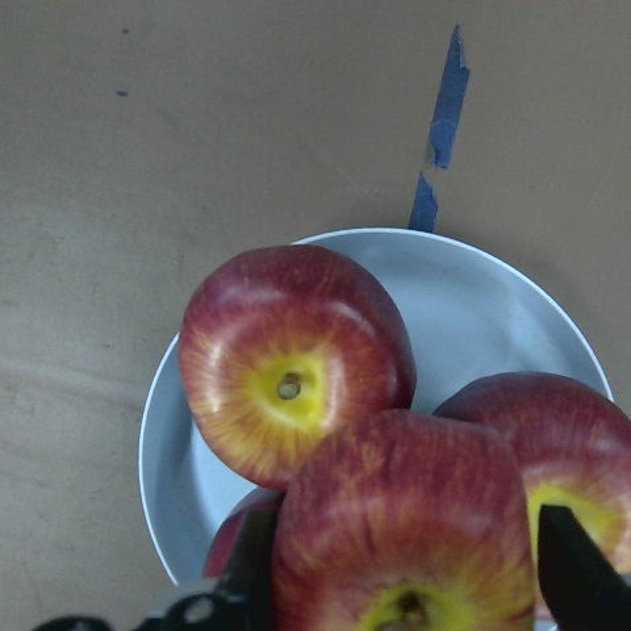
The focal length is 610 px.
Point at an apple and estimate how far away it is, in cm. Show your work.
Pixel: (296, 347)
Edges: (194, 414), (384, 290)
Size in pixels = sqrt((384 - 194)**2 + (414 - 290)**2) = 227 px
Actual size ~ 6.9 cm
Depth = focal length * actual size / size in pixels = 610 * 6.9 / 227 = 18.5 cm
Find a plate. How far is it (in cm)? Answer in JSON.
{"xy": [480, 321], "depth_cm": 23.8}
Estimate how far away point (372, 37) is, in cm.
23.4
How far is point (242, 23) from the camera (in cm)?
23.6
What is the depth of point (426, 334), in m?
0.241
